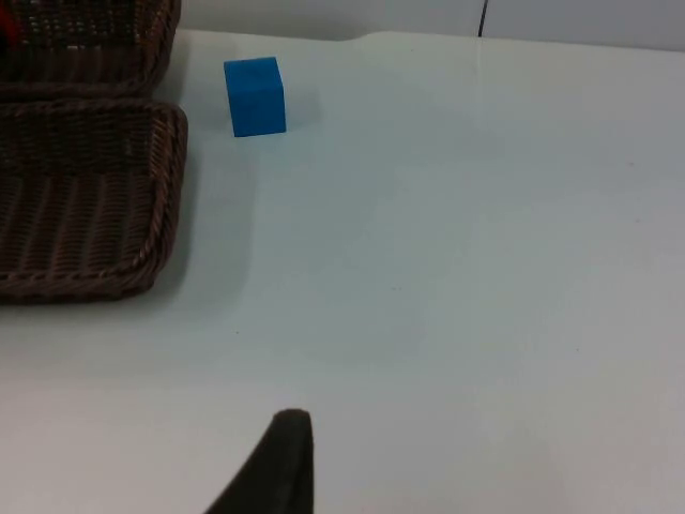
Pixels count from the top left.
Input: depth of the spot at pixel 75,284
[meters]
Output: About 0.425 m.
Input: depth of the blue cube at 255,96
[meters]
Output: About 0.579 m.
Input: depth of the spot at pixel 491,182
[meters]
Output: About 0.575 m.
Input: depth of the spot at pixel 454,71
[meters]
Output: About 0.687 m.
